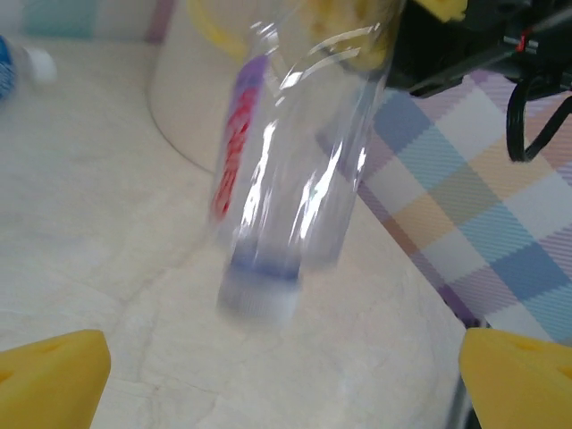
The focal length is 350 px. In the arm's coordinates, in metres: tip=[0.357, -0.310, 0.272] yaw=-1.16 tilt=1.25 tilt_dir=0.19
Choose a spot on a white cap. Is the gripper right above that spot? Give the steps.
White cap: at (42, 71)
Spot straight below the gripper: below the image
Error right in the image ≈ -0.165 m
Error up in the image ≈ 0.316 m
Image right, in the arm's axes = (cos(yaw), sin(yaw)) = (cos(-1.16), sin(-1.16)) = (0.399, -0.917)
Image up, in the arm's axes = (-sin(yaw), cos(yaw)) = (0.917, 0.399)
Move = error right × image right + error up × image up = -0.165 × (0.399, -0.917) + 0.316 × (0.917, 0.399) = (0.224, 0.277) m
New position = tip + move = (0.357, -0.310) + (0.224, 0.277) = (0.581, -0.033) m
Length of the move = √(0.224² + 0.277²) = 0.356 m
Lined up (within 0.02 m)? 0.356 ≥ 0.02, so no
